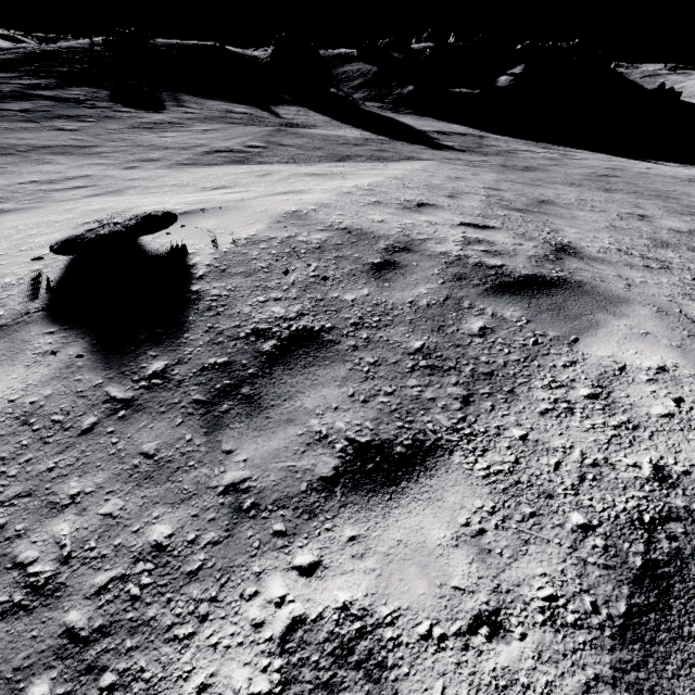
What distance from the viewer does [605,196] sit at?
9.84 meters

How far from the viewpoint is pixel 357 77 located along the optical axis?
66.3 meters

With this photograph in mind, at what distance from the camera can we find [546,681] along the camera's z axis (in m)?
1.11

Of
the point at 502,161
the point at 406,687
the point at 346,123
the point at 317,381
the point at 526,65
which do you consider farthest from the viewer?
the point at 526,65

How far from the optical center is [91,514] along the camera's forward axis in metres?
1.58

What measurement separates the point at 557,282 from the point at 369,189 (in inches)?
142

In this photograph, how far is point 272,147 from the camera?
37.7ft

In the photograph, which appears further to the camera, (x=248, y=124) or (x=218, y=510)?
(x=248, y=124)

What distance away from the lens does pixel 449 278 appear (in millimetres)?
3242

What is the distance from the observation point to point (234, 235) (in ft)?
11.8

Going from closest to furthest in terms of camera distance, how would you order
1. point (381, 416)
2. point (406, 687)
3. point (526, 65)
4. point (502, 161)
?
point (406, 687) → point (381, 416) → point (502, 161) → point (526, 65)

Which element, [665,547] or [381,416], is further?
[381,416]

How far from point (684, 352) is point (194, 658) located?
3.44 meters

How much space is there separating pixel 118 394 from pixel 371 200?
4328 millimetres

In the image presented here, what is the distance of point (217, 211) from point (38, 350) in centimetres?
270

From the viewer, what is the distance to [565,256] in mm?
4133

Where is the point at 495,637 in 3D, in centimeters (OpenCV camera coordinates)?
(52, 101, 121)

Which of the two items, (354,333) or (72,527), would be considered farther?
(354,333)

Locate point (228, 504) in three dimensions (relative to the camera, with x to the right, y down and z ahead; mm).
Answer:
(-565, 745, 1650)

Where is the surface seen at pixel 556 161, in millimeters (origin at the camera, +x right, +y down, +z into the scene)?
(9352, -8332, 15547)

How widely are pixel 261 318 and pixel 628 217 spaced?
854 cm

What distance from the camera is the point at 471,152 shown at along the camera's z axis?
1559 cm

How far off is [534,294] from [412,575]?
2657mm
